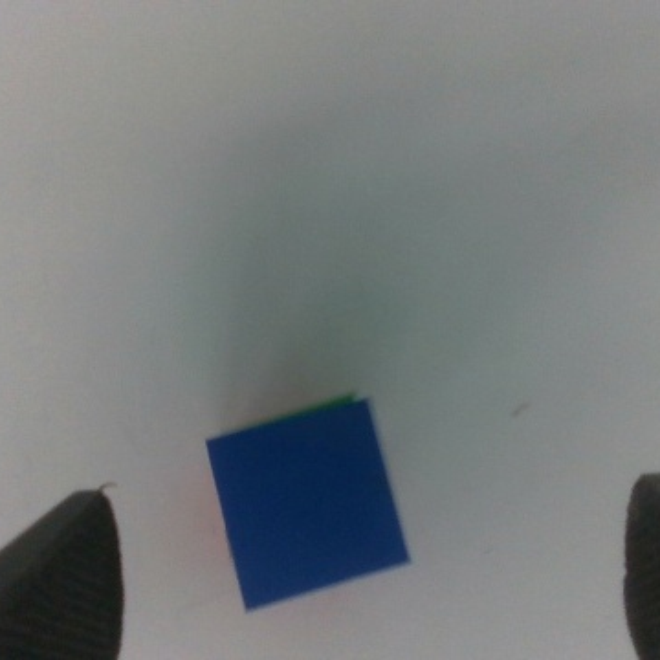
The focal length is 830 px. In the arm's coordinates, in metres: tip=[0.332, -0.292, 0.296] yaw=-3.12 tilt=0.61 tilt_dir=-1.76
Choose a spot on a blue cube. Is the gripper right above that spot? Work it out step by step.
Blue cube: pixel (307, 505)
Where the gripper would land: (308, 522)
Gap right in the image ~ 0.000 m
Gap up in the image ~ 0.005 m
Image right, in the arm's axes = (cos(yaw), sin(yaw)) = (cos(-3.12), sin(-3.12)) = (-1.000, -0.022)
Image up, in the arm's axes = (-sin(yaw), cos(yaw)) = (0.022, -1.000)
Move = gap right * image right + gap up * image up = 0.000 * (-1.000, -0.022) + 0.005 * (0.022, -1.000) = (0.000, -0.005) m
Goal = tip + move = (0.332, -0.292) + (0.000, -0.005) = (0.332, -0.297) m
Distance to move = sqrt(0.000**2 + (-0.005)**2) = 0.005 m
Lined up (within 0.02 m)? 0.005 < 0.02, so yes
